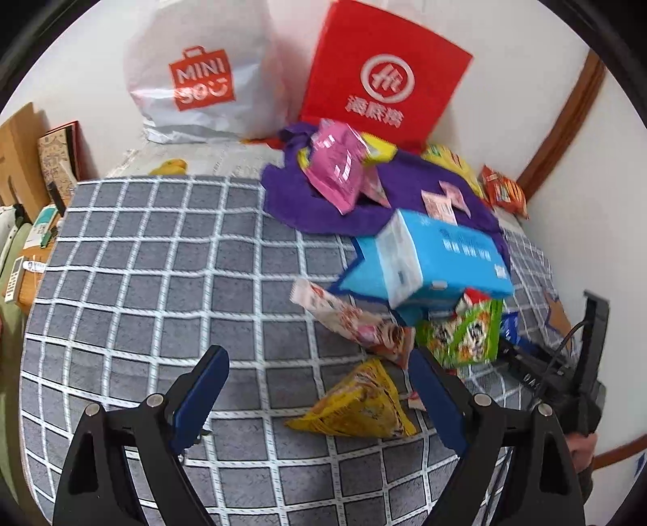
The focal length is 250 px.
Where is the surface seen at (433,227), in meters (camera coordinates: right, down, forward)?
(0.115, -0.055, 0.228)

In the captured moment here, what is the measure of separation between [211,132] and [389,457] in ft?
1.50

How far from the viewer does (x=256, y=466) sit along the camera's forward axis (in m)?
0.13

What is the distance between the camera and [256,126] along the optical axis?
1.060ft

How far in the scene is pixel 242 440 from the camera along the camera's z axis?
13.9 cm

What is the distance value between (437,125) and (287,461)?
2.127ft

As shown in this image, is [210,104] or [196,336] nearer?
[196,336]

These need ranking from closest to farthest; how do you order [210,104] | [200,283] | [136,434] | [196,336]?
[136,434], [196,336], [200,283], [210,104]

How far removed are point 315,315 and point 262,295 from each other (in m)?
0.06

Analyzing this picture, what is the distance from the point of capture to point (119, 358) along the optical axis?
0.457 feet

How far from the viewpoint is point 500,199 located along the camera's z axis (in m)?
0.48

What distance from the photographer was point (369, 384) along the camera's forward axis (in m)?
0.13

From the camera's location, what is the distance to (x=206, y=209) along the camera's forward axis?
23.8 cm

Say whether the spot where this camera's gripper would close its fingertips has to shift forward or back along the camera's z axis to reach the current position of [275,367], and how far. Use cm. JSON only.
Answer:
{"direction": "forward", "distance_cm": 4.5}

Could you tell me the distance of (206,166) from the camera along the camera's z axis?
0.28 m

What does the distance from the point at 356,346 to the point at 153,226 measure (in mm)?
230

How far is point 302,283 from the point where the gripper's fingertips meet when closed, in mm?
66

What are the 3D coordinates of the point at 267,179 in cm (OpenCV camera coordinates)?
(-5.2, -10.2, 23.1)

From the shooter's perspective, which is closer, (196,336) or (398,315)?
(196,336)

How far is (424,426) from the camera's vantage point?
0.17 metres

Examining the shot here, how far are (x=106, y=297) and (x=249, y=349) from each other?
0.14 metres

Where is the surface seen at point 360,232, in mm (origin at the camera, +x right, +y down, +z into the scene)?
(43, -52, 260)

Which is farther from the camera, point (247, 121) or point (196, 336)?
point (247, 121)

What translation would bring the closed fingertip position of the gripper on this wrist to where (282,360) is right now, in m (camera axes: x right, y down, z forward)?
(-0.027, 0.025, 0.050)

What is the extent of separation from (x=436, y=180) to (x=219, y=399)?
1.542 ft

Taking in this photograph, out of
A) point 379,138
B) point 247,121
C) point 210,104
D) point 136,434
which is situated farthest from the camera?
point 379,138

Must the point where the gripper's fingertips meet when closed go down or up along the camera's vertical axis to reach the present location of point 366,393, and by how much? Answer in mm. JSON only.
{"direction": "down", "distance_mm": 25}
